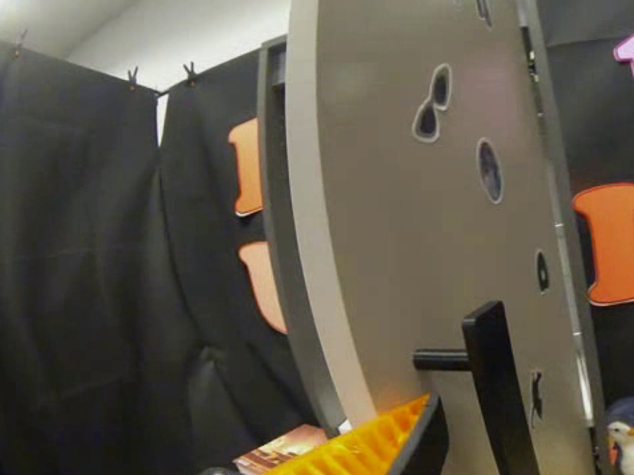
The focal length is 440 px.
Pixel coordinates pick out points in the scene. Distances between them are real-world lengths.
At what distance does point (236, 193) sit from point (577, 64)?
90.4 cm

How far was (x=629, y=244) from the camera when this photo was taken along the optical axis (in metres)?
0.696

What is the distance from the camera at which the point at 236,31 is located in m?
1.484

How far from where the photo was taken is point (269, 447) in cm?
87.1

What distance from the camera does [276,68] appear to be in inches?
23.29

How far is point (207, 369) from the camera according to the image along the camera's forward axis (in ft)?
3.971

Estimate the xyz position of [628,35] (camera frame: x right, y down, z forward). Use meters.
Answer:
(0.626, -0.533, 0.681)

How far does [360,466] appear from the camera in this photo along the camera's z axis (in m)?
0.110

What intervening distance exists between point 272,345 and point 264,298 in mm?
132

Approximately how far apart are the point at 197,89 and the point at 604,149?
3.870ft

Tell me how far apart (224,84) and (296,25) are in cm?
117.3

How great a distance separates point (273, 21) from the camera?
4.546 ft

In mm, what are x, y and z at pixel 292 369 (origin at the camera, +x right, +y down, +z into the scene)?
(-88, 365, 1065)

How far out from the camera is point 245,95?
1.159 m

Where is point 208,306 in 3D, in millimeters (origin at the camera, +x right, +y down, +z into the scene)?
(-329, 215, 1221)

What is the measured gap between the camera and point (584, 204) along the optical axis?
0.745 metres

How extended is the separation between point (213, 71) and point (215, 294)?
2.403 ft
